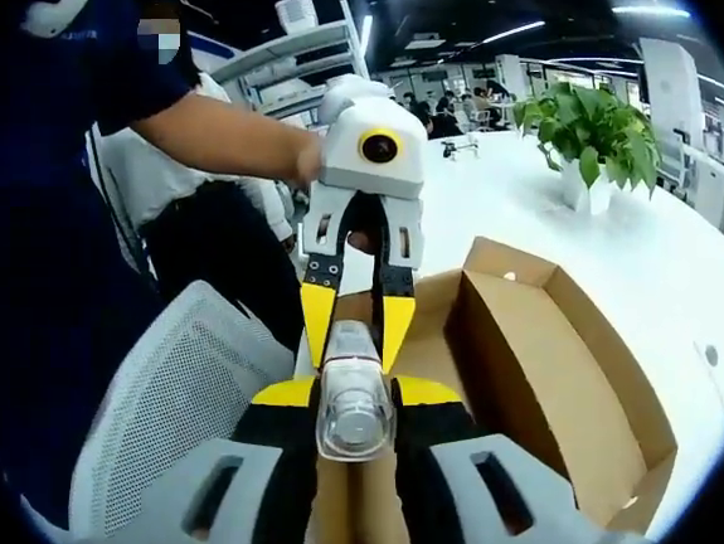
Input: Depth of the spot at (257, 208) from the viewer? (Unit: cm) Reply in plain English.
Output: Estimated at 68.4 centimeters.
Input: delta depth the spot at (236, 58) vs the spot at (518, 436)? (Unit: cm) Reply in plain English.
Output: by 136.1 centimeters
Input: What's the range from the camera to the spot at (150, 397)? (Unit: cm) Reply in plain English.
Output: 17.9 centimeters, roughly.
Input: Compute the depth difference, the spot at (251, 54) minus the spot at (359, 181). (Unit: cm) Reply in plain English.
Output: by 135.7 centimeters
